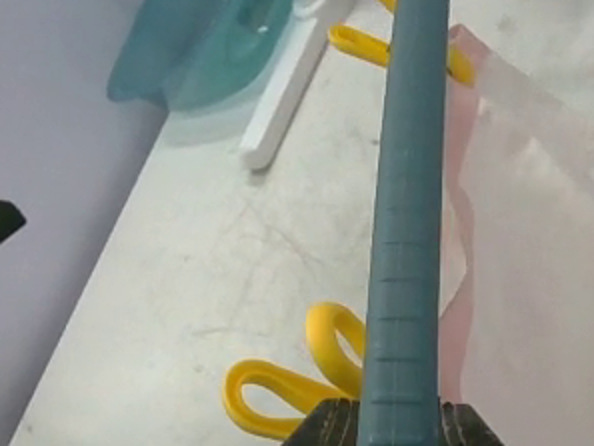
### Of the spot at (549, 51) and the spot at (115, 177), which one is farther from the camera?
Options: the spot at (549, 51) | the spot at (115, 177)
the spot at (115, 177)

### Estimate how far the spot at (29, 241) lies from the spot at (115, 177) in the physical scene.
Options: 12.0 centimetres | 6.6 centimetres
12.0 centimetres

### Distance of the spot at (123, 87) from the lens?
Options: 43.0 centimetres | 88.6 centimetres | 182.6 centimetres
88.6 centimetres

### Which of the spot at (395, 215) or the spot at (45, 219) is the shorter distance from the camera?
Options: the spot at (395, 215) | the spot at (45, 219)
the spot at (395, 215)

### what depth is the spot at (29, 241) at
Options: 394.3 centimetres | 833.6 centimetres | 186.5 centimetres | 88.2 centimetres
88.2 centimetres

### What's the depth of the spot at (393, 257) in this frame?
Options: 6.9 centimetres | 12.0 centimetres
12.0 centimetres

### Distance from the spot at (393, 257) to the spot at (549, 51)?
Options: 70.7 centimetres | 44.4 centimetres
44.4 centimetres

